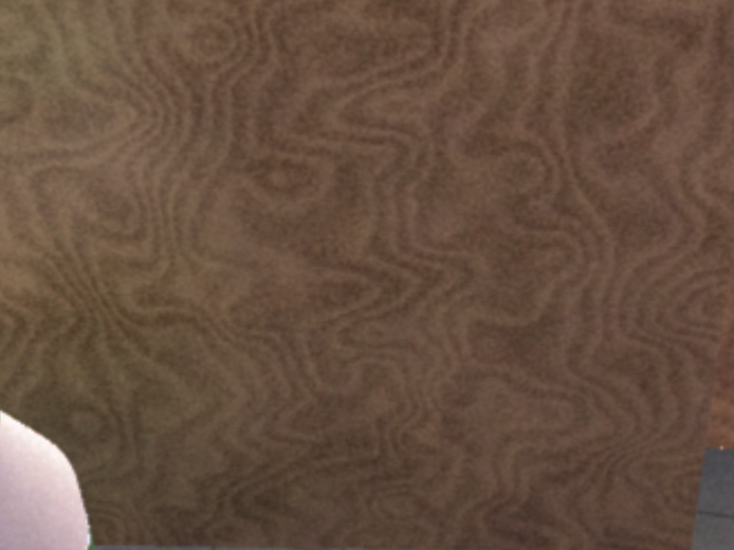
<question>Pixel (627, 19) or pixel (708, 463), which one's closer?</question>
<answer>pixel (627, 19)</answer>
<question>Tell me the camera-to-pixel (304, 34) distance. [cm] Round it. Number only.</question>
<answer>41</answer>
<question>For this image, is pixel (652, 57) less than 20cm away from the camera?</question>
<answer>no</answer>
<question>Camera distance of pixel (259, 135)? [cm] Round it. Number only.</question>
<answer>43</answer>
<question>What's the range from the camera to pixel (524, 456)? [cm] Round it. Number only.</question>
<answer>50</answer>
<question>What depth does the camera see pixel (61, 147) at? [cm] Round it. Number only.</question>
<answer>43</answer>
